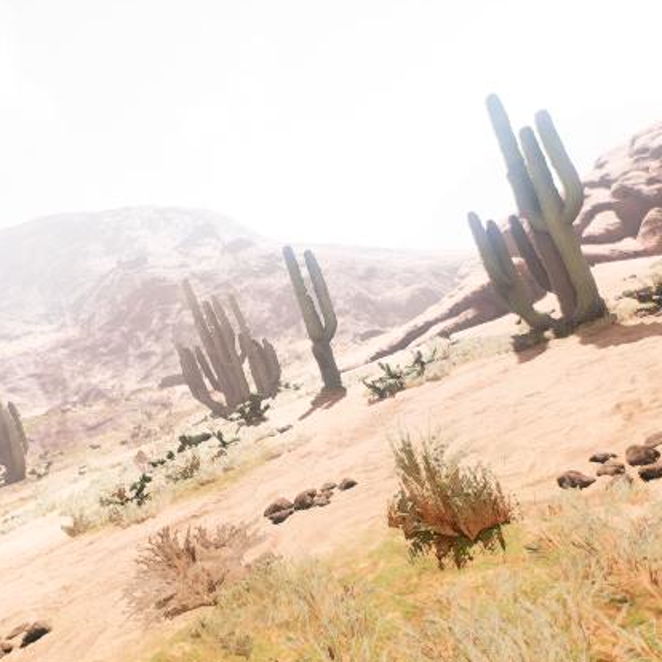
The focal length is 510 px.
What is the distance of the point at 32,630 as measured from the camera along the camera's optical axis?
2792 mm

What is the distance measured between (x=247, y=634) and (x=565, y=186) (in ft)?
24.2

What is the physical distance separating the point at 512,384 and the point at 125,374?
4826cm

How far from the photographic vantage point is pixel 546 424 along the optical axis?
3738mm

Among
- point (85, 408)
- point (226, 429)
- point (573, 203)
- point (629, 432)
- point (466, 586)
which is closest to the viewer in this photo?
point (466, 586)

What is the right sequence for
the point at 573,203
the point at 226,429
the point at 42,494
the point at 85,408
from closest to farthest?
the point at 573,203 < the point at 226,429 < the point at 42,494 < the point at 85,408

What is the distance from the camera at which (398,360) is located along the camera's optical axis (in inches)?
538

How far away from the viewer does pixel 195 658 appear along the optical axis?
201 centimetres

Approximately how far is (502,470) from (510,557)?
1.07 metres

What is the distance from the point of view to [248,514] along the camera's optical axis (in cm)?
398

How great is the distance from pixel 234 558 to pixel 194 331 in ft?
168

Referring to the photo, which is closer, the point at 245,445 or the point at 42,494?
the point at 245,445

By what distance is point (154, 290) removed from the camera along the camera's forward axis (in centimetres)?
5923

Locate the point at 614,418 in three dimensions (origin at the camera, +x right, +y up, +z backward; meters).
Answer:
(1.73, -0.55, -3.33)

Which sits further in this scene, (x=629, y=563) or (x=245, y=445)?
(x=245, y=445)

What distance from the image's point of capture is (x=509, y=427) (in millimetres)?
3979

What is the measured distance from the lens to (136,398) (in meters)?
32.3

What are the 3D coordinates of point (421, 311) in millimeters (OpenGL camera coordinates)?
(8126, 1654, -48959)

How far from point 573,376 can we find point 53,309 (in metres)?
77.0

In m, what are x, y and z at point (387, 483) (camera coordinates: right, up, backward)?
(0.38, -1.07, -3.53)

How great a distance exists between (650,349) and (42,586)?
18.9 ft

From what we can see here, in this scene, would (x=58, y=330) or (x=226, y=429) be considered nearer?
(x=226, y=429)

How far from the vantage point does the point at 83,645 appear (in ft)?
8.33
